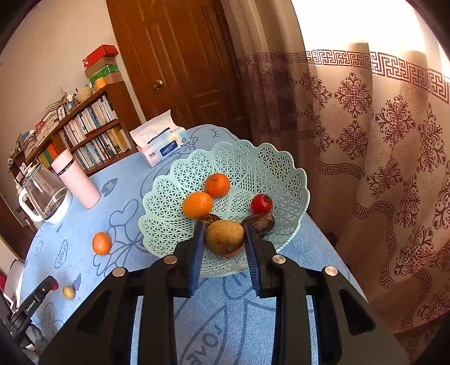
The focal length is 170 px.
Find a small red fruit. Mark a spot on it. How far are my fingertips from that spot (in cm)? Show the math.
Where the fingertips would meet: pixel (224, 231), depth ≈ 12.9 cm
Small red fruit: pixel (261, 203), depth ≈ 21.2 cm
Forward = object depth - fingertip depth = 21.2 - 12.9 = 8.3 cm
Right of the fingertips ≈ 4.7 cm
Down from the fingertips ≈ -1.2 cm
Total distance = √(forward² + right² + down²) = √(8.3² + 4.7² + (-1.2)²) = 9.6 cm
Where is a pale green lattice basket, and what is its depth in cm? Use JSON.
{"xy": [247, 166], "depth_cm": 27.8}
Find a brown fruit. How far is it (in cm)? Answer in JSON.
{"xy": [224, 238], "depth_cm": 10.7}
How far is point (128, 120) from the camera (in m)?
1.045
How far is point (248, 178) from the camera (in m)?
0.276
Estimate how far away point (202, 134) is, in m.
0.465
